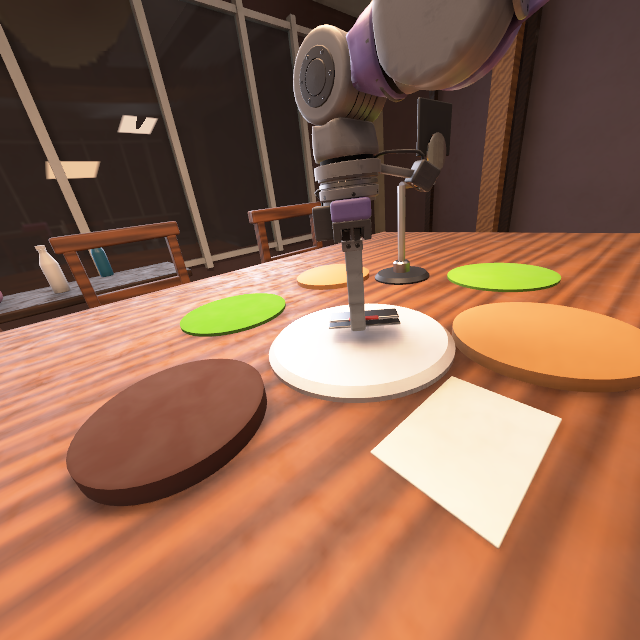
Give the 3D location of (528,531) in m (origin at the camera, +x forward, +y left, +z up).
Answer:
(0.157, -0.118, -0.120)

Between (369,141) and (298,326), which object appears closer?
(369,141)

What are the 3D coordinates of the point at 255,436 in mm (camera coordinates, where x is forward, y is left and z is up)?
(245, 57, -103)

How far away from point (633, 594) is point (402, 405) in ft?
0.508

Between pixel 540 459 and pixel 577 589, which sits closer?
pixel 577 589

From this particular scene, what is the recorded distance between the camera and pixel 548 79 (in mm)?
2167

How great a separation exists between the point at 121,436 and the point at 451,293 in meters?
0.511

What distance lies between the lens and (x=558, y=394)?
0.816 feet

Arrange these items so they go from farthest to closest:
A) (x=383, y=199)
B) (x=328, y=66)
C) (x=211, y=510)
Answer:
1. (x=383, y=199)
2. (x=328, y=66)
3. (x=211, y=510)

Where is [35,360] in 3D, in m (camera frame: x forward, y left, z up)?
(0.449, 0.462, -0.066)

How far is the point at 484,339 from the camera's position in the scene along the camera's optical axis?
31.8 cm

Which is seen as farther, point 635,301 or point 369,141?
point 635,301

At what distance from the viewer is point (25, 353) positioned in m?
0.481

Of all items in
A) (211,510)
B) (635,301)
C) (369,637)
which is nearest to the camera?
(369,637)

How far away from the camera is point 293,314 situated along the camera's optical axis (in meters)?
0.501

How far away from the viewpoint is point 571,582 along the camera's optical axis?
0.444ft

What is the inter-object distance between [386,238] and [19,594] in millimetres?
1209

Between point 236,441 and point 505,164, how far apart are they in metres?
3.210

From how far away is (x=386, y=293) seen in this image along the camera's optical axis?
1.787ft

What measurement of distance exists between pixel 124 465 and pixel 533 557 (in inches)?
10.52

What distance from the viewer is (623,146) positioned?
6.572ft

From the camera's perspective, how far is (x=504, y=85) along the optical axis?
7.295 feet

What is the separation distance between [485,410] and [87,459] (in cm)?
32.8
